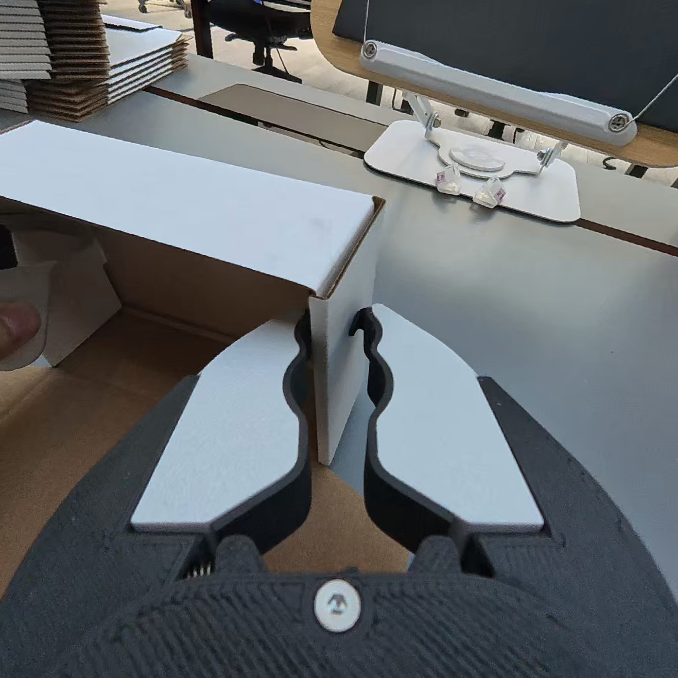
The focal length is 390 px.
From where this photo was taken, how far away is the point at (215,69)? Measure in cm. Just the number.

56.6

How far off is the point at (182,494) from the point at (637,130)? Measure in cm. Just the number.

35.8

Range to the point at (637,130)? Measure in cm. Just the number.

27.3

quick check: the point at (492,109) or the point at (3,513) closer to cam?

point at (3,513)

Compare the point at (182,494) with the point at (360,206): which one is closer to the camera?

point at (182,494)

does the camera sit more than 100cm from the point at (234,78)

No

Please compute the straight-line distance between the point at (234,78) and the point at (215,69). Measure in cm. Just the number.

4.7

